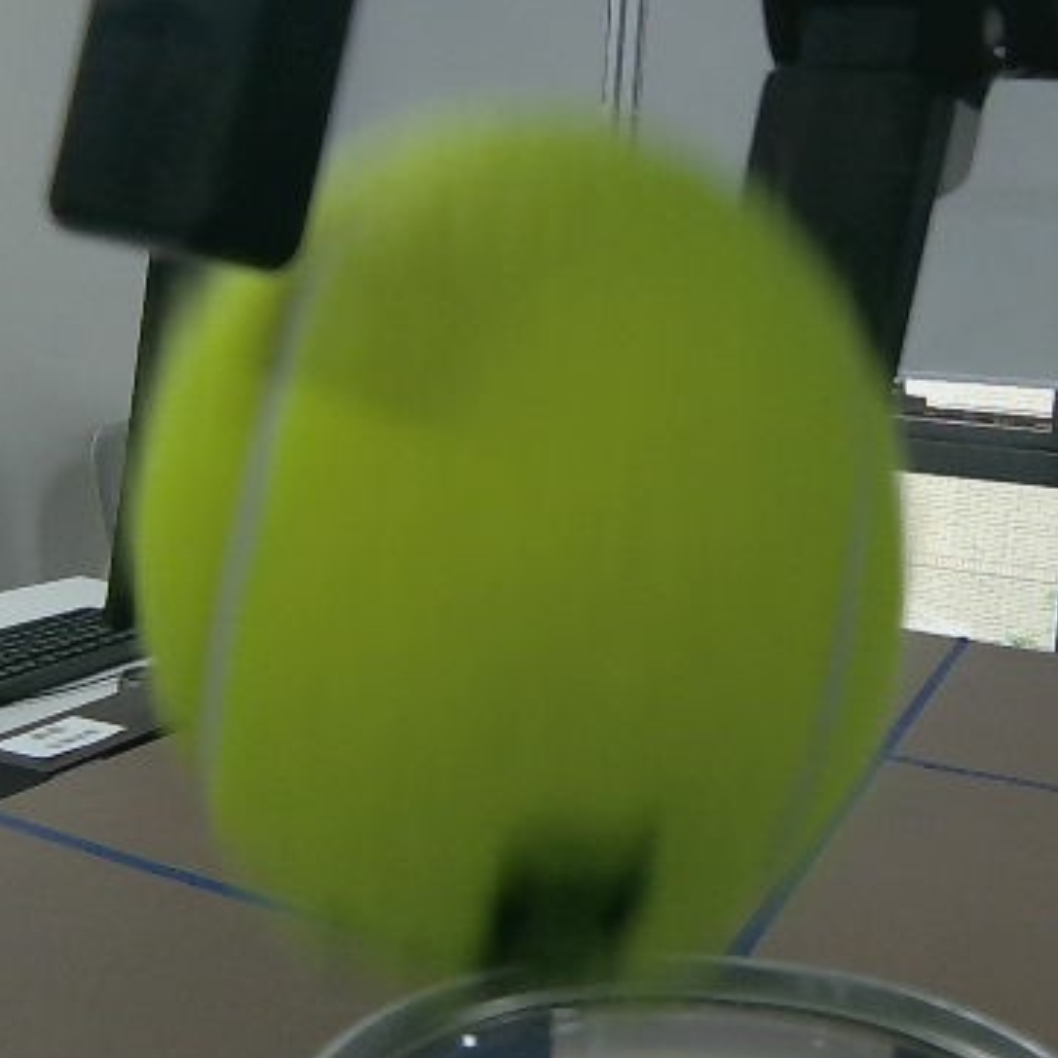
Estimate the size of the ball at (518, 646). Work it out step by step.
Real size: about 8.2 cm
Edge pixels: (509, 119), (524, 966)
Apparent size = sqrt((524 - 509)^2 + (966 - 119)^2) = 847 px
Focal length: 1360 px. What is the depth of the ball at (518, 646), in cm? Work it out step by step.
Depth = focal length * real size / apparent size = 1360 * 8.2 / 847 = 13.2 cm
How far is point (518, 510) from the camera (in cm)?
12.4
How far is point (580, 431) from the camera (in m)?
0.125
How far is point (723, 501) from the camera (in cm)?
13.0
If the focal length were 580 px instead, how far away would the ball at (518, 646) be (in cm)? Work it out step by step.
Depth = focal length * real size / apparent size = 580 * 8.2 / 847 = 5.6 cm
